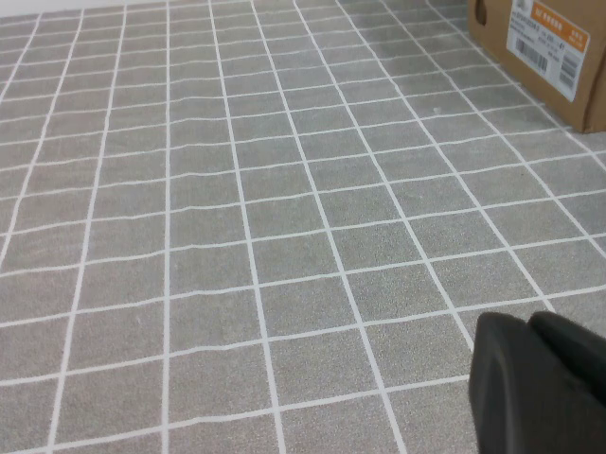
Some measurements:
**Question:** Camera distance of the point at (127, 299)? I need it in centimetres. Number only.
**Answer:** 31

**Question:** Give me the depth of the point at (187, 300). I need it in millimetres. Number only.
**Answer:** 309

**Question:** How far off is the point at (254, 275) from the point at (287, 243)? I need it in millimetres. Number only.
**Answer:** 32

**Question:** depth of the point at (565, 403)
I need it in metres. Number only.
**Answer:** 0.07

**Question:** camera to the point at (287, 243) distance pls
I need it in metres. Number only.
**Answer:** 0.34

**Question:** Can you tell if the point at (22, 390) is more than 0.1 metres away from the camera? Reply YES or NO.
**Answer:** YES.

